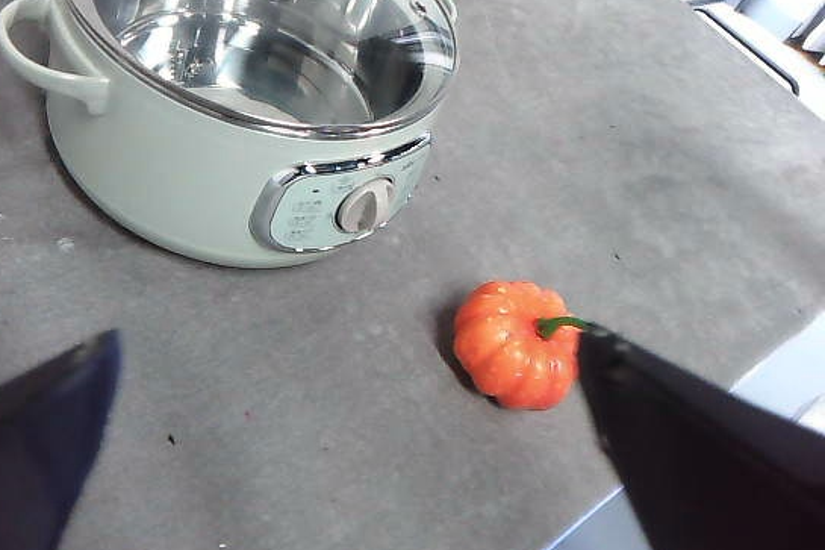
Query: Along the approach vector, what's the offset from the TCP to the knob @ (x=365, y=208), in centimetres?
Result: I'd say 25.9 centimetres.
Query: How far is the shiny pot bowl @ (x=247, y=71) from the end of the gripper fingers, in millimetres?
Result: Looks like 430 millimetres.
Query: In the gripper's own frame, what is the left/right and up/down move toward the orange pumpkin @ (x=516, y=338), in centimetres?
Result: The gripper should go 10.0 centimetres right and 14.8 centimetres down.
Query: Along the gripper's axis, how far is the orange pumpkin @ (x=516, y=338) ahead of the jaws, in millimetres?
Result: 249 millimetres from the fingertips.
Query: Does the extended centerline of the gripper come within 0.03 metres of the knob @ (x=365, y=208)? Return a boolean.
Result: false
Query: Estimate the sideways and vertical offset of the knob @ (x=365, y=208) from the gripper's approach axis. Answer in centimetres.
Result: The in-plane displacement from the gripper axis to the knob @ (x=365, y=208) amounts to 0.8 centimetres right and 6.7 centimetres down.
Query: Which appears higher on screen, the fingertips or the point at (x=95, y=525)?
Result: In the image, the fingertips appear higher than the point at (x=95, y=525).
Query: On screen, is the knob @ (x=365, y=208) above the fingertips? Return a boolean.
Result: True.
